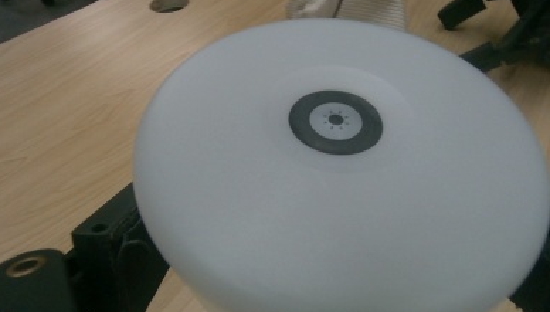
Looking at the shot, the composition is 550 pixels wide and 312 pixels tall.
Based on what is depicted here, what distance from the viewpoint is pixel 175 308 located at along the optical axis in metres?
0.172

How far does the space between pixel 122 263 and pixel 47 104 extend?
0.282 m

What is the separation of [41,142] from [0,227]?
7.5cm

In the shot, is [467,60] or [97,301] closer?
[97,301]

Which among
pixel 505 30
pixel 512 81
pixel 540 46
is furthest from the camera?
pixel 505 30

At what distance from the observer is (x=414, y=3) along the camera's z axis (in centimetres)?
37.3

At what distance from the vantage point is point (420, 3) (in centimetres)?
37.2

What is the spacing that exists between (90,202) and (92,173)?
2.5 centimetres

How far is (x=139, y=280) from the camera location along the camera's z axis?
7.8 cm

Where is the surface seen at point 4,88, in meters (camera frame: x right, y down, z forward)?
(-0.257, -0.064, 0.300)

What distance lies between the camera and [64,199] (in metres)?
0.220

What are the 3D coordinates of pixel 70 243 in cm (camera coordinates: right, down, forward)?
(-13.1, 5.6, 19.9)

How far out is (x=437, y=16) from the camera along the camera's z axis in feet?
1.154

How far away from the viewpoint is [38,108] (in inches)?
11.04

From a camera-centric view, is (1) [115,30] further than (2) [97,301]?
Yes

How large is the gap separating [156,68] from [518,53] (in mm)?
317

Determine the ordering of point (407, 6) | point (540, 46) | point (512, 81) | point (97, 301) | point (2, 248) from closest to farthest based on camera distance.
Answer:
point (97, 301) < point (2, 248) < point (540, 46) < point (512, 81) < point (407, 6)

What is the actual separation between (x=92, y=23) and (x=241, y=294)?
0.425 meters

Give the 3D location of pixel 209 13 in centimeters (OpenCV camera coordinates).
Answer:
(-7.9, -17.2, 37.4)

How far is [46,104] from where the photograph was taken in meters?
0.284

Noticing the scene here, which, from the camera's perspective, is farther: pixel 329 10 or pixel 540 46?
pixel 329 10

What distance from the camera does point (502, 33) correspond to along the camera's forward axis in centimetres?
32.8

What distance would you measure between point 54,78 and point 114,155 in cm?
13.4
